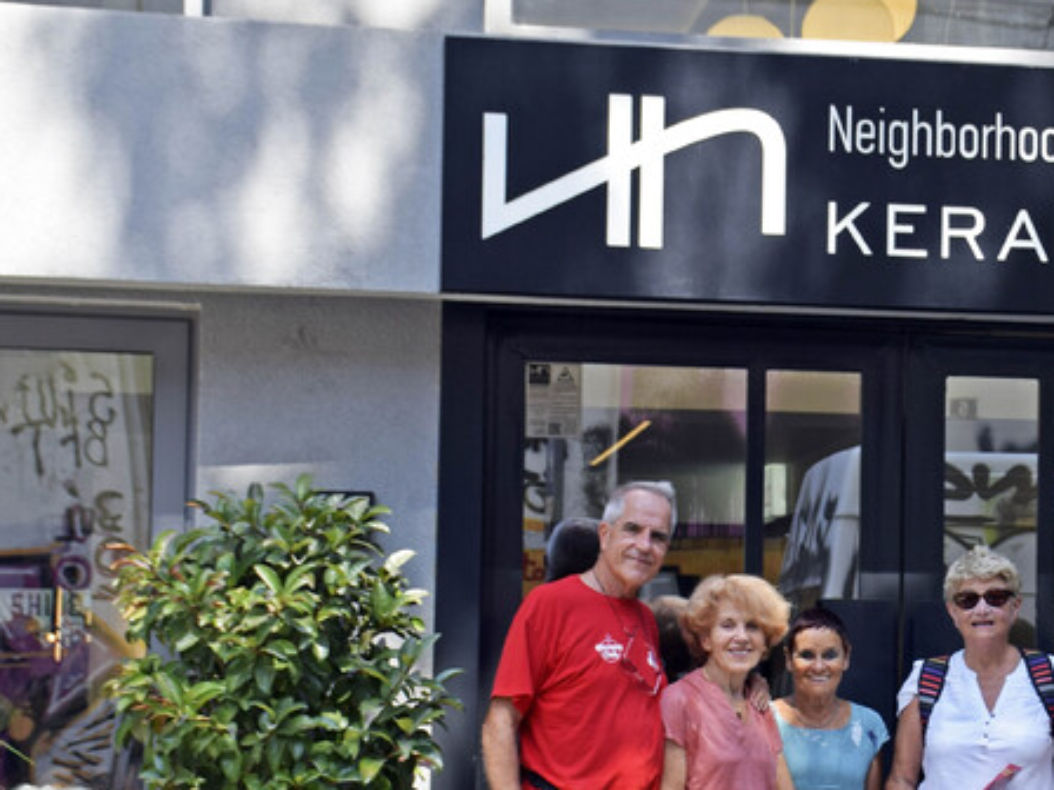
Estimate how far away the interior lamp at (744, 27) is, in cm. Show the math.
Opposite edges: (707, 31), (783, 33)
Physical size ~ 24.4 cm
Apparent size = sqrt((783 - 707)**2 + (33 - 31)**2) = 76 px
Focal length ~ 2390 px
Distance = focal length * physical size / apparent size = 2390 * 24.4 / 76 = 767.3 cm
